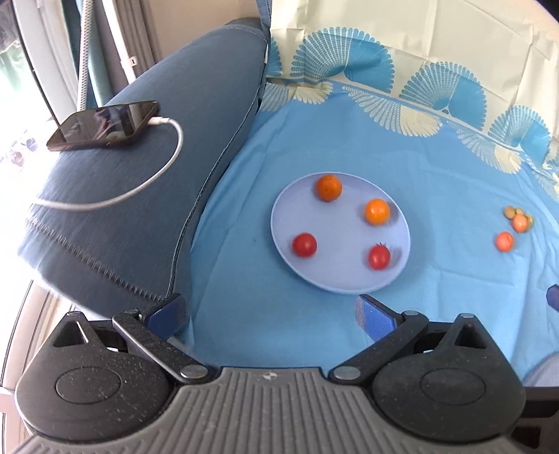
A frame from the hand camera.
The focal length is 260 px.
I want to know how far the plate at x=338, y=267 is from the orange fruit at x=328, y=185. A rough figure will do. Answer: I get 12 centimetres.
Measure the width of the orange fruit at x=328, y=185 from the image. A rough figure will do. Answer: Something like 4 centimetres.
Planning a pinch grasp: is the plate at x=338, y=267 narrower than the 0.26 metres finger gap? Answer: yes
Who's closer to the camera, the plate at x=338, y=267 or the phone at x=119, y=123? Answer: The closer one is the phone.
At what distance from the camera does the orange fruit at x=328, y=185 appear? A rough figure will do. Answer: I'd estimate 36 centimetres.
